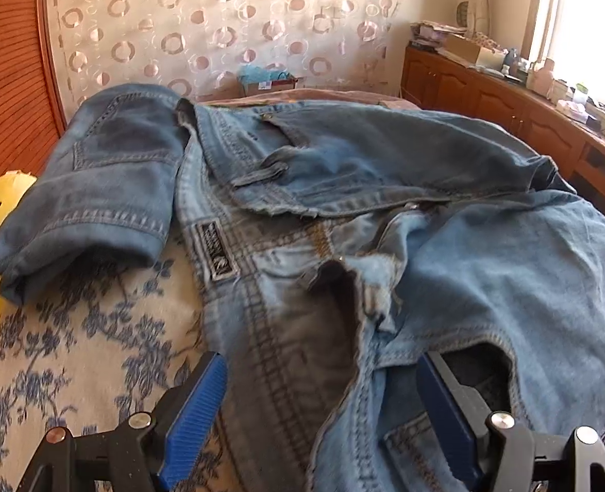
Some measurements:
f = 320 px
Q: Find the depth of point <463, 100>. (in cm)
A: It's roughly 148.1 cm from the lens.
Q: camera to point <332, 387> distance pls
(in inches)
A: Maybe 5.1 in.
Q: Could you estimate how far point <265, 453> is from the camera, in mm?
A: It's about 112 mm away.
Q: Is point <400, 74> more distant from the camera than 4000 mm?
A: no
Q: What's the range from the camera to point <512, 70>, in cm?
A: Depth: 129.7 cm.
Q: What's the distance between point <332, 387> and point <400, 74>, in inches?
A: 89.9 in or so.
